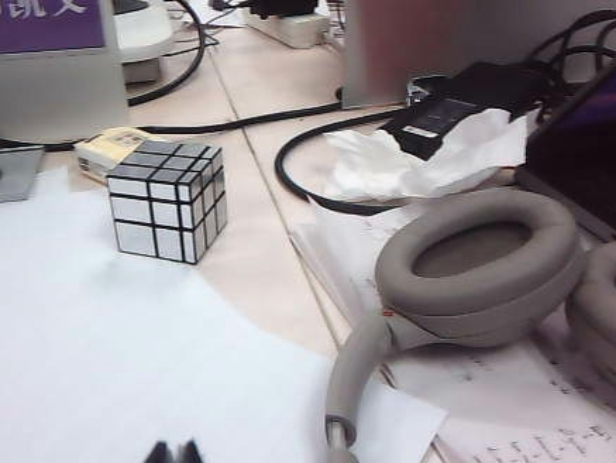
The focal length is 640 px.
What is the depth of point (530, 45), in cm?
60.3
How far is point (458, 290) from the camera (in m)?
0.287
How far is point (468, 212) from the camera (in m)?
0.335
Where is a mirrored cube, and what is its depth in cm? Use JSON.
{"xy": [167, 188], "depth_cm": 38.4}
